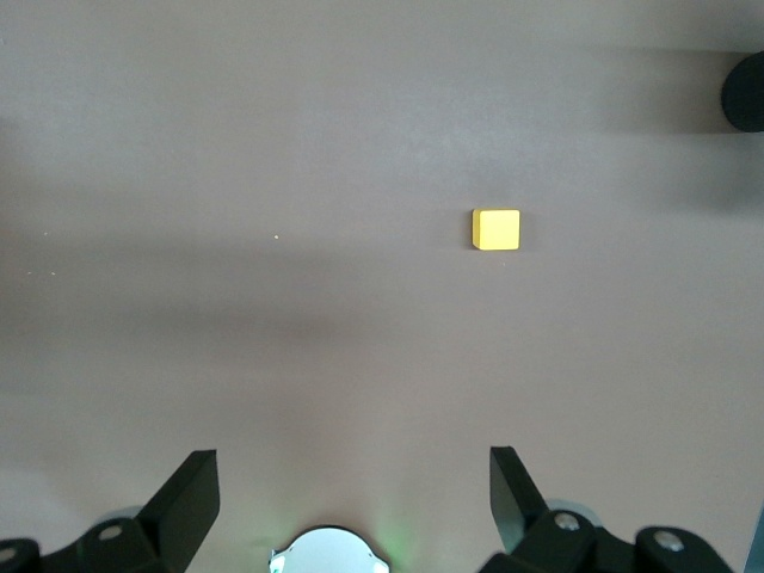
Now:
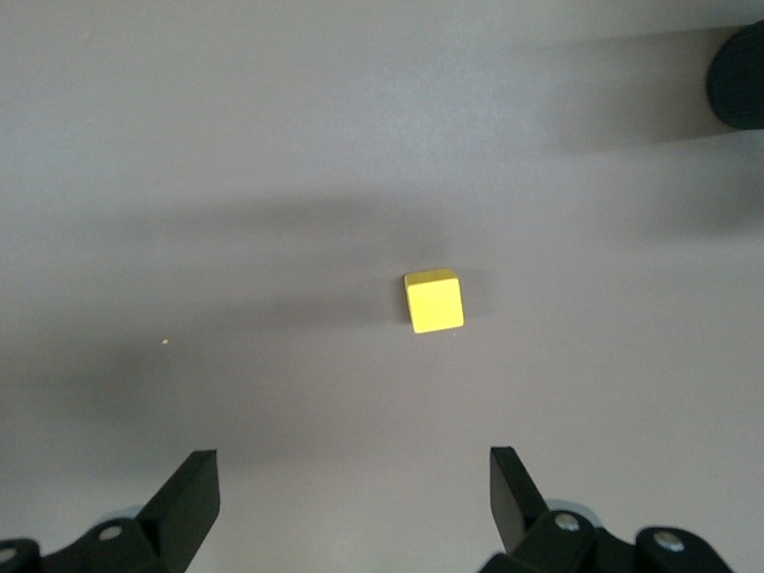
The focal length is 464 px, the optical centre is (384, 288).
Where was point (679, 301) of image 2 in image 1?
[683, 261]
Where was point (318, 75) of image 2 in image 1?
[433, 46]
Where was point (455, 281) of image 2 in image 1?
[517, 211]
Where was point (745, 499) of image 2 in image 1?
[718, 439]
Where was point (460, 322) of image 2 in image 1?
[515, 246]
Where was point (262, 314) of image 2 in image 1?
[357, 226]
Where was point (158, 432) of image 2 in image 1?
[254, 314]
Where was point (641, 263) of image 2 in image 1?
[657, 226]
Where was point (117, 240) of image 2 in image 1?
[256, 150]
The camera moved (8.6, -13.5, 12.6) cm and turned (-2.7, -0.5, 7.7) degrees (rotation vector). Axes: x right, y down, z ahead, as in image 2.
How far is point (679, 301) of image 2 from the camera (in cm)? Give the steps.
In image 1: (683, 261)
Lens distortion: small
Without the rotation = (683, 261) rotated by (2.7, 0.5, -7.7) degrees = (683, 198)
Shift in y = 198 - 301 = -103 px
Pixels from centre = 198 - 288 = -90 px
Depth = (focal length · move down - pixels from centre · move ahead) / shift = (464 · (-13.5) - (-90) · 12.6) / (-103) = (-6264 - (-1134)) / (-103) = -5130 / (-103) = 49.8 cm
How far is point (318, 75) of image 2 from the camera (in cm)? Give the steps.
In image 1: (433, 46)
Lens distortion: small
Without the rotation = (433, 46) rotated by (2.7, 0.5, -7.7) degrees = (403, 13)
Shift in x = 403 - 318 = 85 px
Pixels from centre = 403 - 384 = 19 px
Depth = (focal length · move right - pixels from centre · move ahead) / shift = (464 · 8.6 - 19 · 12.6) / 85 = (3990.4 - 239.4) / 85 = 3751 / 85 = 44.1 cm
